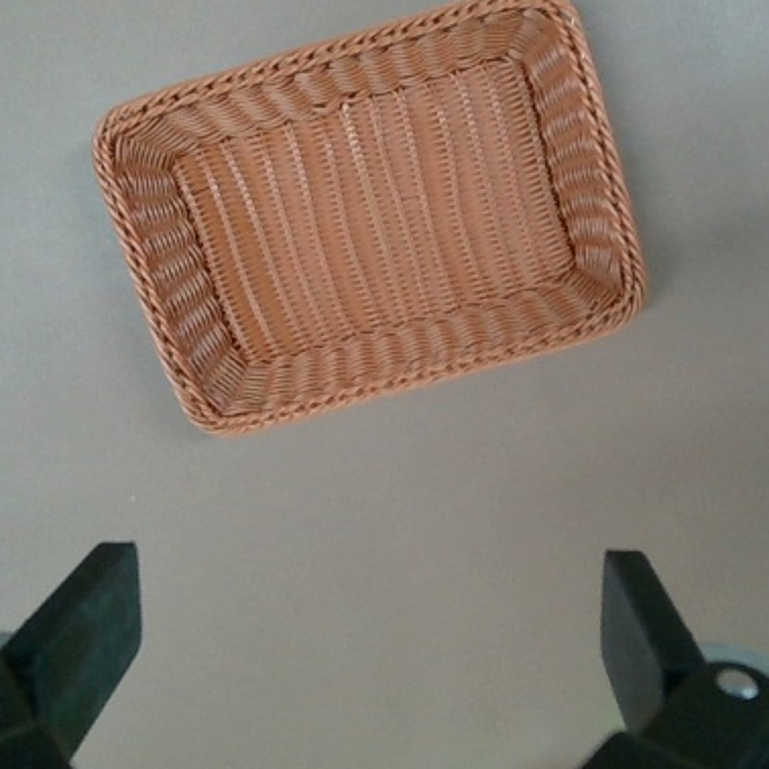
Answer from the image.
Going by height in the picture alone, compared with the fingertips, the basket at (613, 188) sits higher.
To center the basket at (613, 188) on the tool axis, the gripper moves 5.6 in to the right and 4.0 in up.
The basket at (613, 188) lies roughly 16.7 in from the fingertips.
